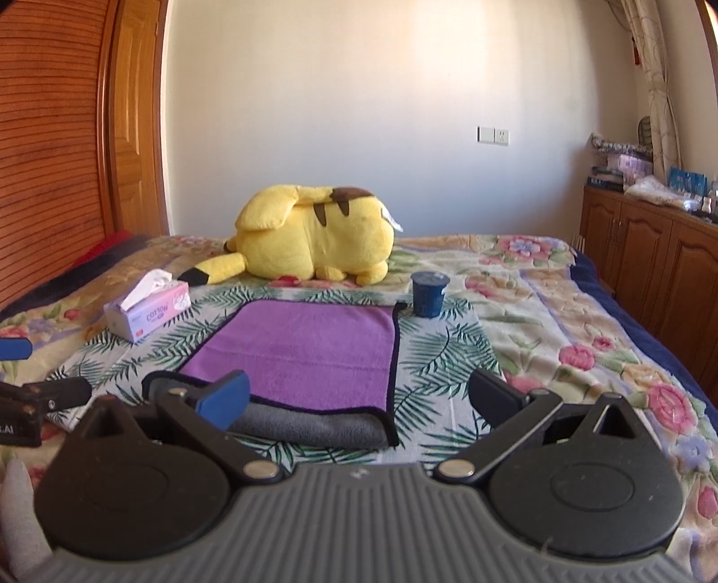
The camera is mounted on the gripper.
### What distance separates the spot at pixel (178, 78) from the camera (cm)? Answer in JSON.
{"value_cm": 145}

### For the spot at pixel (139, 419) and the spot at pixel (470, 206), whose distance to the camera is larger? Answer in JSON.
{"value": "spot at pixel (470, 206)"}

### Which one's further back, the spot at pixel (427, 59) or the spot at pixel (228, 389)? Answer in JSON.
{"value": "spot at pixel (427, 59)"}

### From the camera's point of view, which is nearer: the spot at pixel (466, 66) or the spot at pixel (112, 410)? Answer in JSON.
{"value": "spot at pixel (112, 410)"}

